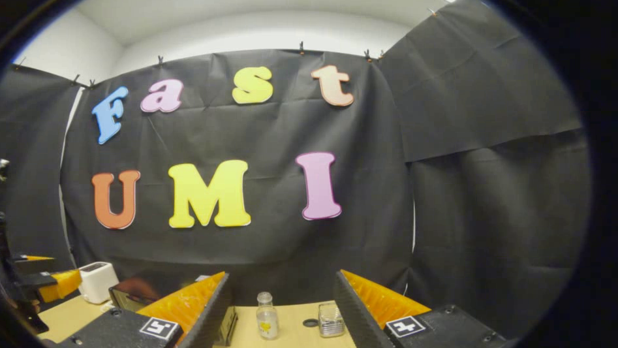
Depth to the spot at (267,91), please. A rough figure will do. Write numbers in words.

eighty-eight centimetres

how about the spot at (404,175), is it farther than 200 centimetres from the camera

no

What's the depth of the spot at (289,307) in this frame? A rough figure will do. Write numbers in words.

sixty-four centimetres

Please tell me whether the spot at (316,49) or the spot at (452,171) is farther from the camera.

the spot at (316,49)

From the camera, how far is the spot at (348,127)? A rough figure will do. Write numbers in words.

eighty-nine centimetres

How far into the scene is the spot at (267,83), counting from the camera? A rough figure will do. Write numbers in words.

eighty-eight centimetres

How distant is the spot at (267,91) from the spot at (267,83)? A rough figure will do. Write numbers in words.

five centimetres

